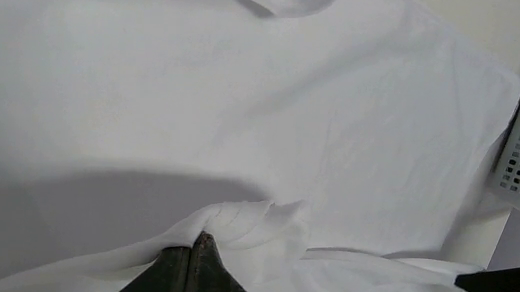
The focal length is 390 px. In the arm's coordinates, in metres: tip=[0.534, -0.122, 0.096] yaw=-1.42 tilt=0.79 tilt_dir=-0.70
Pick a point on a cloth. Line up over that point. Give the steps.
Cloth: at (72, 88)
Spot straight below the gripper: (113, 185)
Offset right in the picture ≈ -0.016 m
Offset up in the picture ≈ 0.051 m
Picture right, in the arm's axes = (cos(yaw), sin(yaw)) = (cos(-1.42), sin(-1.42)) = (0.150, -0.989)
Picture up, in the arm's axes = (-sin(yaw), cos(yaw)) = (0.989, 0.150)
Move = offset right × picture right + offset up × picture up = -0.016 × (0.150, -0.989) + 0.051 × (0.989, 0.150) = (0.048, 0.023) m
Target = tip + move = (0.534, -0.122) + (0.048, 0.023) = (0.582, -0.099) m
Distance to move = √(0.048² + 0.023²) = 0.053 m
Lined up before the move (within 0.02 m)? 0.053 ≥ 0.02, so no
